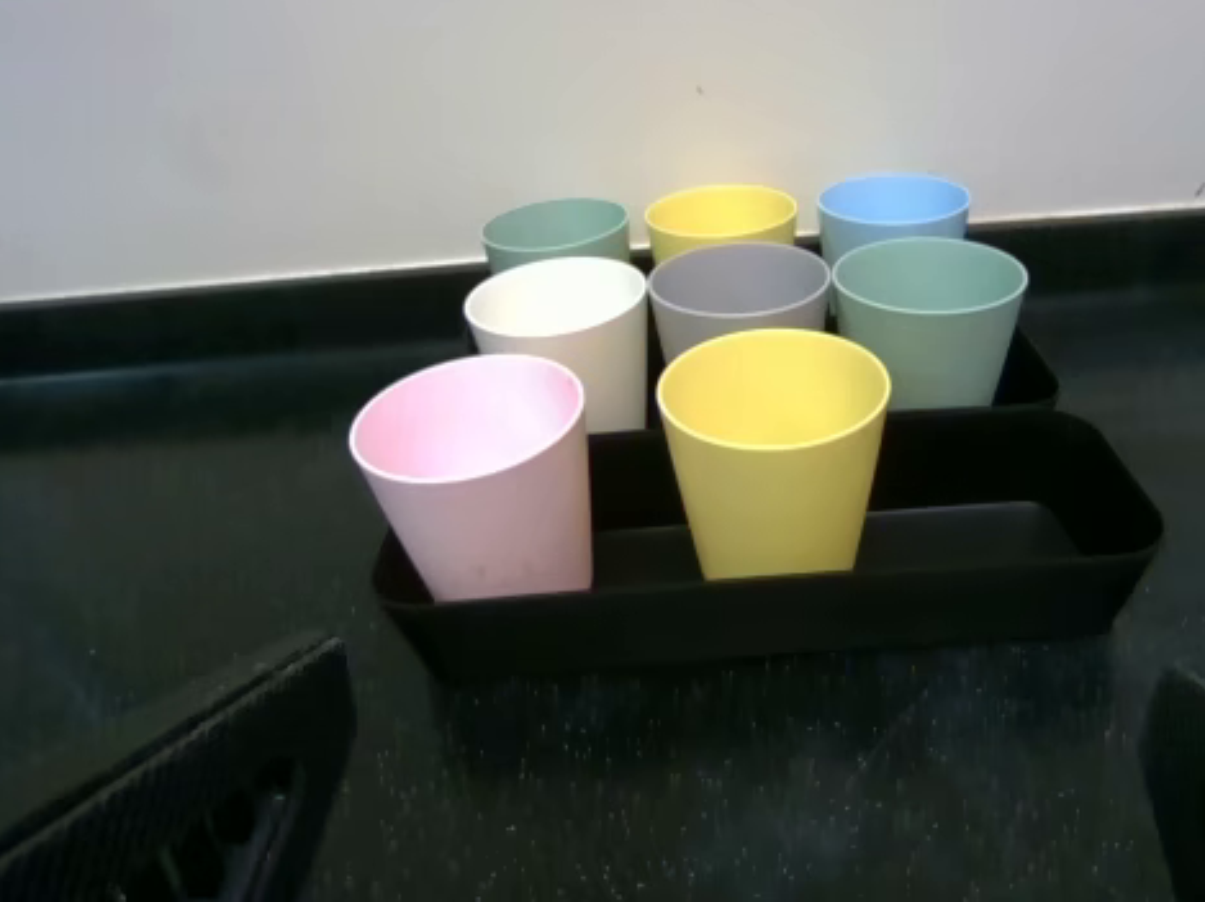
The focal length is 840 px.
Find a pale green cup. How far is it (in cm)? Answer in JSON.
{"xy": [931, 289], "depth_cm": 40.1}
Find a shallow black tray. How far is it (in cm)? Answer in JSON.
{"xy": [1016, 520], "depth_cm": 34.7}
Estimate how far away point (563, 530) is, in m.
0.29
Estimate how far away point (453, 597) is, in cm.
29.1
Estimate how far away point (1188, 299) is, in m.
0.50
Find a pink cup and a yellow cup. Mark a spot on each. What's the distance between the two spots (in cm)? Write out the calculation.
Pink cup: pixel (468, 435), depth ~ 32.0 cm
Yellow cup: pixel (769, 391), depth ~ 31.7 cm
Offset in the image plane ~ 11.6 cm
Depth offset = 32.0 - 31.7 = 0.3 cm
Total distance = sqrt(offset in the image plane**2 + depth offset**2) = sqrt(11.6**2 + 0.3**2) = 11.6 cm
